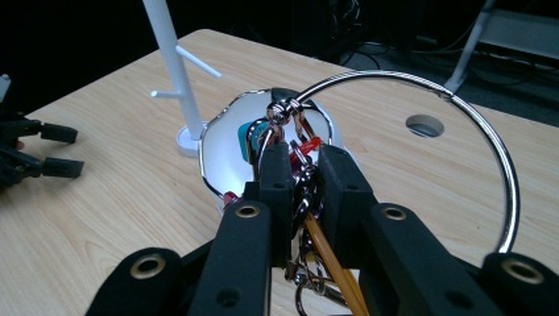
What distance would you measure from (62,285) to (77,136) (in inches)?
9.43

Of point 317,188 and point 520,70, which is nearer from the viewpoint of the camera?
point 317,188

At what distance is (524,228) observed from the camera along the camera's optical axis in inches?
11.05

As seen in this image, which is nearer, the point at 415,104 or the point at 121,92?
the point at 415,104

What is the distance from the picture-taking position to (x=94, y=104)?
0.484m

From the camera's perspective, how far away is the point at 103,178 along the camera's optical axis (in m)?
0.366

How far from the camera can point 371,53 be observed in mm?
1837

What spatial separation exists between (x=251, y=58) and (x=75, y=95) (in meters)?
0.324

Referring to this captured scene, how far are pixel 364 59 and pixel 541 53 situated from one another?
829 mm

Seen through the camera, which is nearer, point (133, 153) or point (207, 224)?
point (207, 224)

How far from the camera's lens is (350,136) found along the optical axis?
0.388m

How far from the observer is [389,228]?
67mm

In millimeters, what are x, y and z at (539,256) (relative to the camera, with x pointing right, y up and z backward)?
(240, -91, -262)

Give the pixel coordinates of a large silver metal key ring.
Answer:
(462, 124)

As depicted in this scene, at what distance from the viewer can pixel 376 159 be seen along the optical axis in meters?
0.355

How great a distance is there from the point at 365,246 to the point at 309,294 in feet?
0.654

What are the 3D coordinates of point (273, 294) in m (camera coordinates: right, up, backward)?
(-0.005, -0.122, -0.254)

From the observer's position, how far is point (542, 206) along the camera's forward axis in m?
0.297
